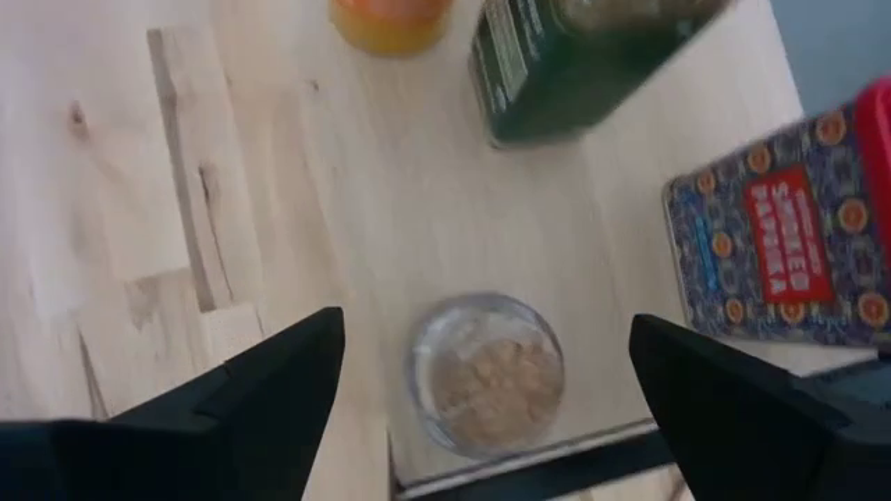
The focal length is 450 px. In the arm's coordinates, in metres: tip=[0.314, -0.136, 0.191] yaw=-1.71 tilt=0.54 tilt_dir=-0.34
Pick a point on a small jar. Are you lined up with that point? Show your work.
Small jar: at (486, 375)
Where the gripper would land: (491, 330)
Offset right in the picture ≈ -0.003 m
Offset up in the picture ≈ -0.009 m
Picture right, in the arm's axes = (cos(yaw), sin(yaw)) = (cos(-1.71), sin(-1.71)) = (-0.139, -0.990)
Picture up, in the arm's axes = (-sin(yaw), cos(yaw)) = (0.990, -0.139)
Move = offset right × picture right + offset up × picture up = -0.003 × (-0.139, -0.990) + (-0.009) × (0.990, -0.139) = (-0.008, 0.004) m
New position = tip + move = (0.314, -0.136) + (-0.008, 0.004) = (0.306, -0.132) m
Length of the move = √((-0.008)² + 0.004²) = 0.009 m
Lined up (within 0.02 m)? 0.009 < 0.02, so yes
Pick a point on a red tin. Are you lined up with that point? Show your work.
Red tin: at (787, 230)
Where the gripper would land: (491, 330)
Offset right in the picture ≈ 0.087 m
Offset up in the picture ≈ 0.028 m
Picture right, in the arm's axes = (cos(yaw), sin(yaw)) = (cos(-1.71), sin(-1.71)) = (-0.139, -0.990)
Picture up, in the arm's axes = (-sin(yaw), cos(yaw)) = (0.990, -0.139)
Move = offset right × picture right + offset up × picture up = 0.087 × (-0.139, -0.990) + 0.028 × (0.990, -0.139) = (0.016, -0.090) m
New position = tip + move = (0.314, -0.136) + (0.016, -0.090) = (0.330, -0.226) m
Length of the move = √(0.016² + (-0.090)²) = 0.091 m
Lined up (within 0.02 m)? 0.091 ≥ 0.02, so no
